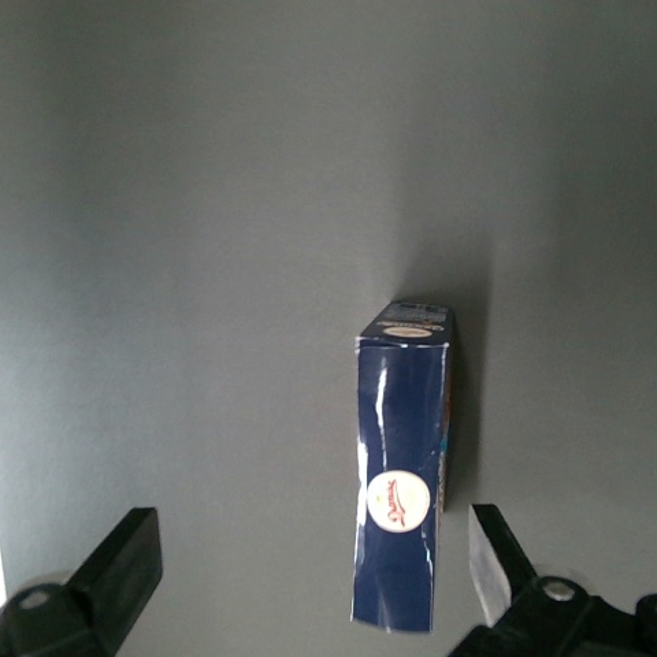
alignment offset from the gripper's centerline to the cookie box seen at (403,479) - right by 4 centimeters, then down by 2 centimeters
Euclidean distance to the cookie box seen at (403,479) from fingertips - 8 centimeters
